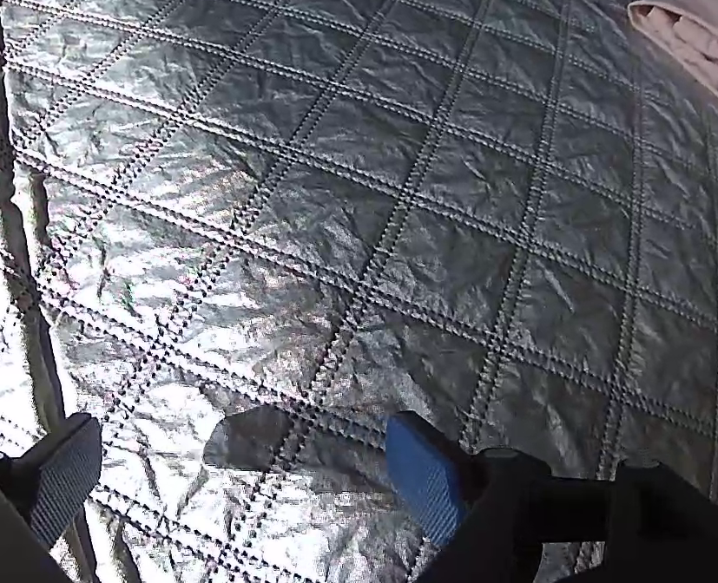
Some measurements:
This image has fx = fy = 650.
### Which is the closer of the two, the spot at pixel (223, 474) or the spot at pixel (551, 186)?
the spot at pixel (223, 474)

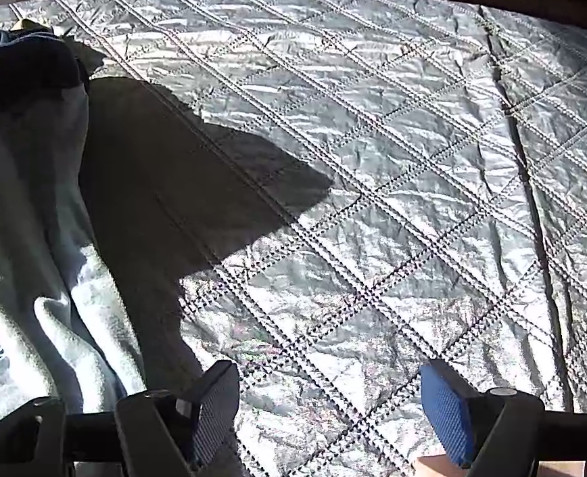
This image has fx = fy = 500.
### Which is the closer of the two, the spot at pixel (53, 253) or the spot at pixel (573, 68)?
the spot at pixel (53, 253)

